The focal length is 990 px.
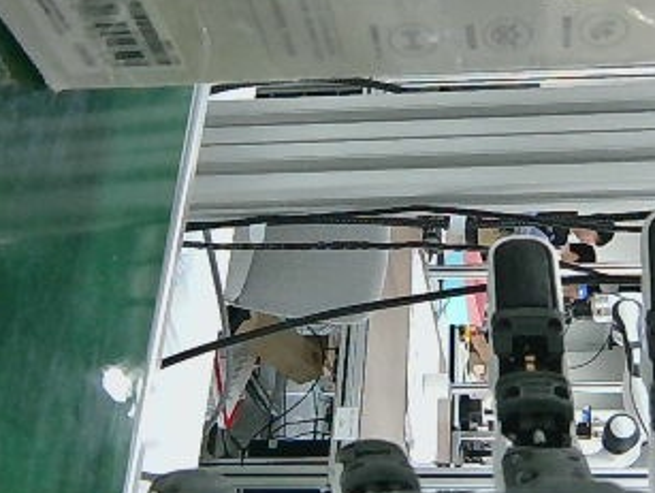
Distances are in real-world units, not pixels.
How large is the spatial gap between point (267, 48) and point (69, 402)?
4.14 inches

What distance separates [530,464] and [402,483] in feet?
0.098

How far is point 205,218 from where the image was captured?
54.3cm

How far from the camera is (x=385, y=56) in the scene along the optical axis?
0.218 metres

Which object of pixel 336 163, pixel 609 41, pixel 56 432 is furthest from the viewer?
pixel 336 163

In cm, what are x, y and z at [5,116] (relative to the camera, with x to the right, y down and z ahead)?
(-7.0, -2.9, 22.6)

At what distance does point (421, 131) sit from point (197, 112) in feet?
0.533

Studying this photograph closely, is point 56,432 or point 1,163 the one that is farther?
point 56,432

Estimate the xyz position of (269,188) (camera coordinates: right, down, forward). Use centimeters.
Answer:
(-2.9, -3.0, 51.9)

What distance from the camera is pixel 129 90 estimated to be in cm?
30.2

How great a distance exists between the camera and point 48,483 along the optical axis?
24.6cm

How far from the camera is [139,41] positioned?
22.0 cm

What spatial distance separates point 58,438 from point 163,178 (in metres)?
0.109

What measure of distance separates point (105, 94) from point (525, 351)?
0.136 m

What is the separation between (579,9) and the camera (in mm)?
198

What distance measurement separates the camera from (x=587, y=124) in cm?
48.8

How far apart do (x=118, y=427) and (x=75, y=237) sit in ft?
0.203

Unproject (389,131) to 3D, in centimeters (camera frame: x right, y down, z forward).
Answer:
(3.2, -6.0, 51.1)

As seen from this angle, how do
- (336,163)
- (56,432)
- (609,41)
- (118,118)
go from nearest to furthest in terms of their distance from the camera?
(609,41)
(56,432)
(118,118)
(336,163)

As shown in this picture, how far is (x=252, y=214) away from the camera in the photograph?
0.529m

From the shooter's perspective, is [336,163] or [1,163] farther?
[336,163]

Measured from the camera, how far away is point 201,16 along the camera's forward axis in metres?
0.211
